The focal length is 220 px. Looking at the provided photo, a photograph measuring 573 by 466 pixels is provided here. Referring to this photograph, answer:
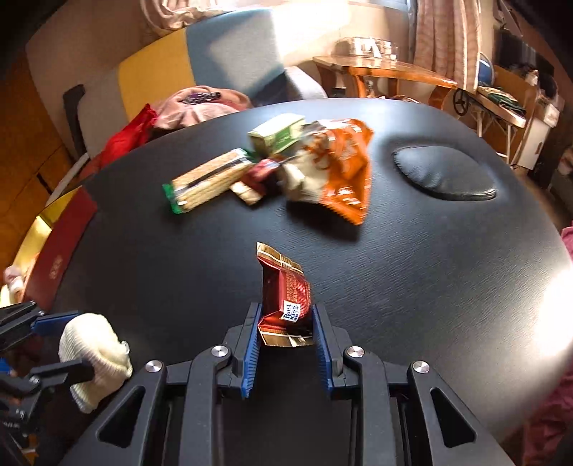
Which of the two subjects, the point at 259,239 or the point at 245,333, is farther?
the point at 259,239

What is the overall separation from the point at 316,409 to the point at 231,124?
1.353ft

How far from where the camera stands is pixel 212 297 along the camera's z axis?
0.153 m

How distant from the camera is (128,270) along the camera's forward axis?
0.182m

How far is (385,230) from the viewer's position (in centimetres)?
16.7

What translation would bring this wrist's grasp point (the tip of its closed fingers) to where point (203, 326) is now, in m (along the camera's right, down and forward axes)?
(-0.058, 0.016, 0.011)

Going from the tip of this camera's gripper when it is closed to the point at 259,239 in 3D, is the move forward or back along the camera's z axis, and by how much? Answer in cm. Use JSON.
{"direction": "forward", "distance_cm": 4.9}

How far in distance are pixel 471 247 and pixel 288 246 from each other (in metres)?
0.164

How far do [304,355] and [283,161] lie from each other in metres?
0.149

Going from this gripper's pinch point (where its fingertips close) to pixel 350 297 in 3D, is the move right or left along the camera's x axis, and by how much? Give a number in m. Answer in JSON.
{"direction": "right", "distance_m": 0.042}

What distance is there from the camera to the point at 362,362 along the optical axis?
0.237 feet

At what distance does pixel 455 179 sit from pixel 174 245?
31.7cm

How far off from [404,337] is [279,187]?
6.77 inches

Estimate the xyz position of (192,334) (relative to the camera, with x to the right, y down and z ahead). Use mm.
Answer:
(-66, 59, 137)

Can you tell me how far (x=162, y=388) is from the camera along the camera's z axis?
0.186ft

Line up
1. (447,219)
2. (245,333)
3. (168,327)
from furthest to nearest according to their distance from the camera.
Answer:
(447,219), (168,327), (245,333)

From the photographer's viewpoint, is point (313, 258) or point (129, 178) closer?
point (313, 258)

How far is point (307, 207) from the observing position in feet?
0.628

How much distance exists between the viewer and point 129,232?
0.215 m

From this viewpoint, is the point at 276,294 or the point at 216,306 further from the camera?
the point at 216,306

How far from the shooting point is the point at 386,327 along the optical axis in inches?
4.84

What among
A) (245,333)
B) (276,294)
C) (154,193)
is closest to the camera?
(245,333)

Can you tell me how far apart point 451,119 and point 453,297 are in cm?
41.9

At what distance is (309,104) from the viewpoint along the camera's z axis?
35.2 cm

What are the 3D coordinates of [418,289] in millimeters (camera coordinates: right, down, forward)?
(94, 27, 134)

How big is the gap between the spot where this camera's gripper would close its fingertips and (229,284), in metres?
0.052

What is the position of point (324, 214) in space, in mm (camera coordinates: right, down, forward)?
(33, -31, 184)
